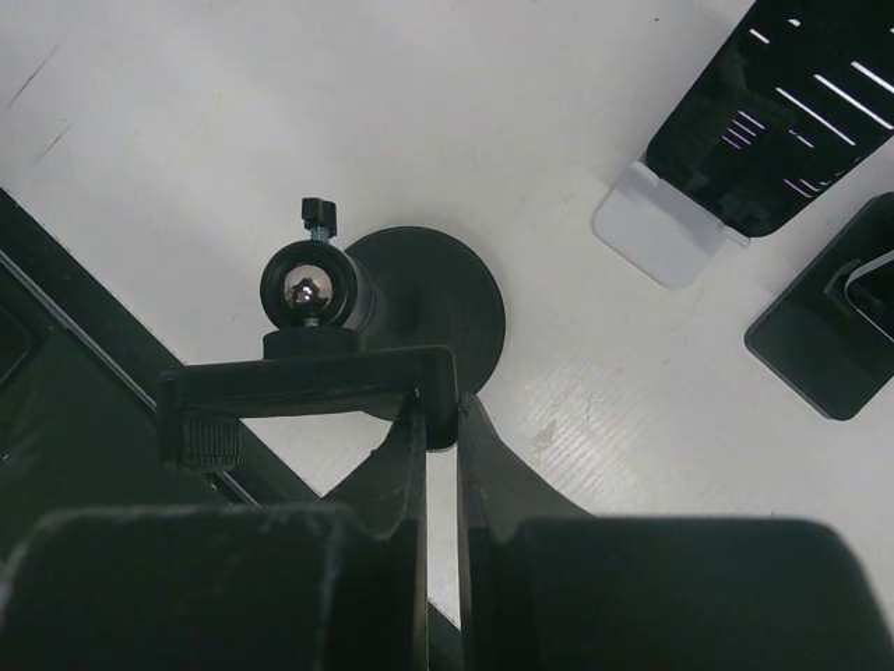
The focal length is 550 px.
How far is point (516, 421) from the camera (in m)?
0.315
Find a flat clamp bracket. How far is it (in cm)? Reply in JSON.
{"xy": [309, 393], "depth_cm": 13.5}
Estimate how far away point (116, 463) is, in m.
0.331
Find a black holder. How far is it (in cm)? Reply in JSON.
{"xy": [838, 343], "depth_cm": 29.4}
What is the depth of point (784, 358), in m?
0.298
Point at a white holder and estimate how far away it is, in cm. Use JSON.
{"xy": [657, 225], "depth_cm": 30.5}
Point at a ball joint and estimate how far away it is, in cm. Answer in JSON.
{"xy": [310, 292], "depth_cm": 14.7}
